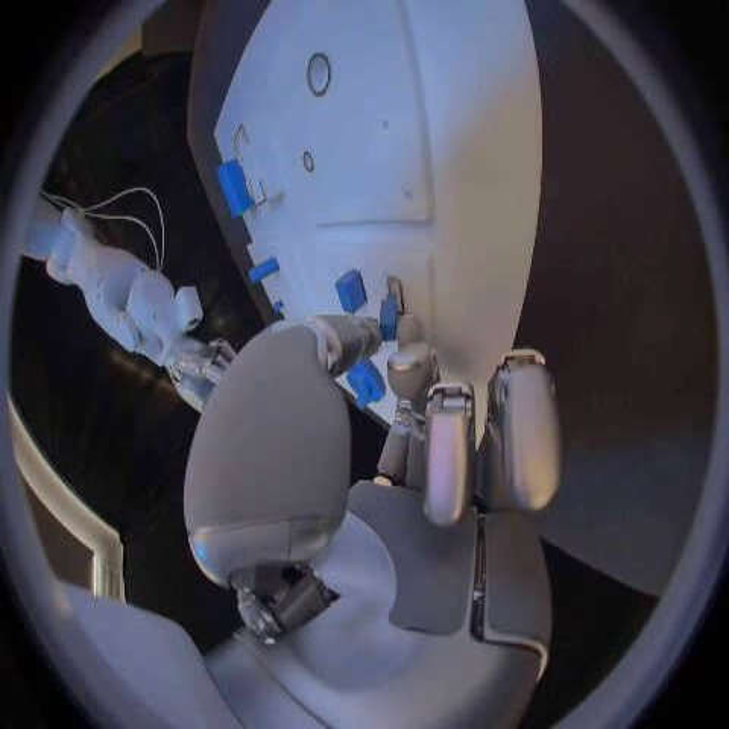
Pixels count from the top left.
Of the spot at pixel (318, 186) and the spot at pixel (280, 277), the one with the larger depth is the spot at pixel (280, 277).
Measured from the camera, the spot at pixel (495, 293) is 10.3 cm away.
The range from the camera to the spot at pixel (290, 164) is 13.9 cm.
